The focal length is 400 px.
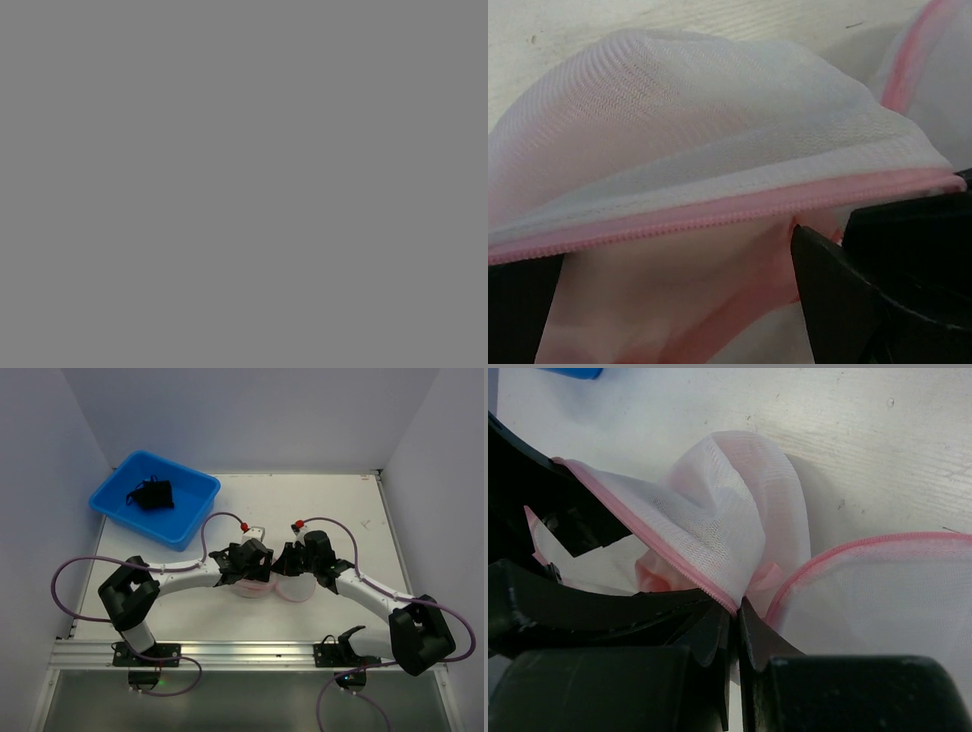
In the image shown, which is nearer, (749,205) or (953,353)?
(953,353)

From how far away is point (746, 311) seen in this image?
18.9 centimetres

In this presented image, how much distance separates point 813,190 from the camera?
0.09 m

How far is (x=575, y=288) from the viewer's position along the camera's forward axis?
0.530ft

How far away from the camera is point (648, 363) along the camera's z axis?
18.0cm

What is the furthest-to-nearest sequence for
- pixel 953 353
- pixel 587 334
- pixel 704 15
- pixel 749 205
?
pixel 704 15
pixel 587 334
pixel 749 205
pixel 953 353

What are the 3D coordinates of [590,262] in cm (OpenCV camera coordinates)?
(-5.7, 3.3, 16.2)

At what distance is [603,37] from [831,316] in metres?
0.14

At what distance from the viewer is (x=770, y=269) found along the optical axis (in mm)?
185

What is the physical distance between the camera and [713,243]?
0.17m

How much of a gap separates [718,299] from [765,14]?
14.0 cm

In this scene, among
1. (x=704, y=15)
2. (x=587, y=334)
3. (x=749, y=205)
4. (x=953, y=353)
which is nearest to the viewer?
(x=953, y=353)

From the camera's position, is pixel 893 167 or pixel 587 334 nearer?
pixel 893 167

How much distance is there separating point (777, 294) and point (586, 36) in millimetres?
148

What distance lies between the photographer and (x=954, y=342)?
6.1 cm

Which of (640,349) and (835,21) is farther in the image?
(835,21)

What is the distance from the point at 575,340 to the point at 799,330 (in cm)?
10.3

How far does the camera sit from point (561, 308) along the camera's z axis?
0.16 m

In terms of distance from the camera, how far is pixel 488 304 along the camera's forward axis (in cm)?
9.1

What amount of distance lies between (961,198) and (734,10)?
13.8 centimetres

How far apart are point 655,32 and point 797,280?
4.97 inches

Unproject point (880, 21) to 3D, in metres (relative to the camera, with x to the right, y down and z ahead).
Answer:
(0.080, -0.085, 0.215)

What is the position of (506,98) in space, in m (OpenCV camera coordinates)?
(-0.101, -0.038, 0.174)
